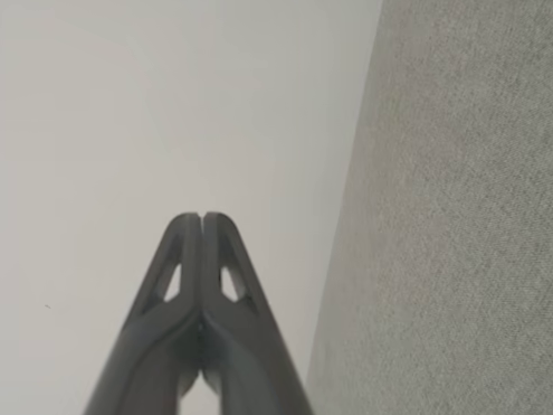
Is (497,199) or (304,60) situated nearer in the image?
(497,199)

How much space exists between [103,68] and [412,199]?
29.0 centimetres

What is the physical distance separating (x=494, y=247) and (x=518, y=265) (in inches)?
0.63

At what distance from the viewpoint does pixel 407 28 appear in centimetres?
31.0

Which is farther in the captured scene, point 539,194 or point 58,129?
point 58,129

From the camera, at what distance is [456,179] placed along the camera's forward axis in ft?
0.850

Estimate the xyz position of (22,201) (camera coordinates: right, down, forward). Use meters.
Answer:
(-0.240, -0.003, 0.503)

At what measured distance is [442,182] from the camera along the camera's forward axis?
0.273m

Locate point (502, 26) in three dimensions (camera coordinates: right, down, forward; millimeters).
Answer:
(86, -70, 219)

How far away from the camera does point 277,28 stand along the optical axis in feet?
1.577

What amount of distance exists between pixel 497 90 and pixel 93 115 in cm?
35.4

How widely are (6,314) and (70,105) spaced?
24.8 centimetres

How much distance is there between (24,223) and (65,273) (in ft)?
0.230

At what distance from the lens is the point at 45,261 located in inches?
21.33

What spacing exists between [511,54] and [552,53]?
0.023 meters

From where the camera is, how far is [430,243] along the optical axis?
0.287 m

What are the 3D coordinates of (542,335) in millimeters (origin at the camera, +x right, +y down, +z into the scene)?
(89, 42, 208)

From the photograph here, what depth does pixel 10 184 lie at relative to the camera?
49.1cm

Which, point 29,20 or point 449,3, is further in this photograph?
point 29,20

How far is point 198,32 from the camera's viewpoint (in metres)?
0.465

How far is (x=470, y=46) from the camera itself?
242 millimetres
